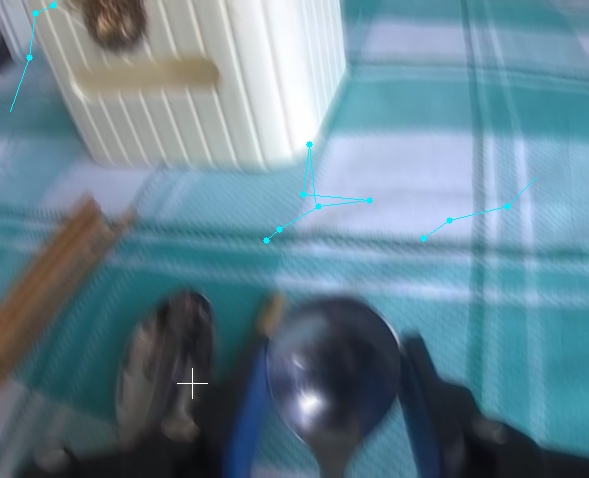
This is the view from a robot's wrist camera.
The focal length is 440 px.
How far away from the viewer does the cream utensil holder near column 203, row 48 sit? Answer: 18 centimeters.
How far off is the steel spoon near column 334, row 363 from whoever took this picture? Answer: 11 centimeters.
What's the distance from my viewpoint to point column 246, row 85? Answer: 19 centimeters.
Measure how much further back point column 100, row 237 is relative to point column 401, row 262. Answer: 4 centimeters.
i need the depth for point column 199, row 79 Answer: 19 centimeters.
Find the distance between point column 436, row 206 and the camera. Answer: 19 centimeters.
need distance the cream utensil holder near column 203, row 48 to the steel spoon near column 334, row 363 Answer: 15 centimeters.
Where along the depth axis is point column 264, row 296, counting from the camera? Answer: 17 centimeters.
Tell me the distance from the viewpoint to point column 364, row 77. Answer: 28 centimeters.
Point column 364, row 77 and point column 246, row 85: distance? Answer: 12 centimeters.
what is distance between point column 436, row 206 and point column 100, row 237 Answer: 17 centimeters.
